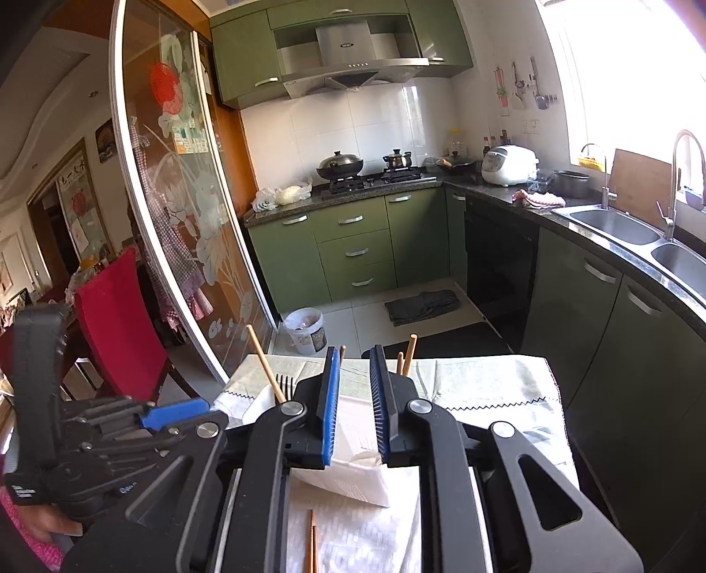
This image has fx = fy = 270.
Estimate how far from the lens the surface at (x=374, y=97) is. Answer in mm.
About 1677 mm.
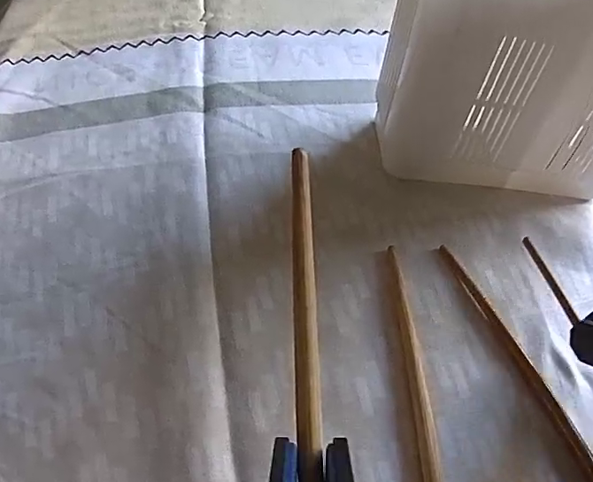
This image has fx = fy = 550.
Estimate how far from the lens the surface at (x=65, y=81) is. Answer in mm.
About 292 mm.
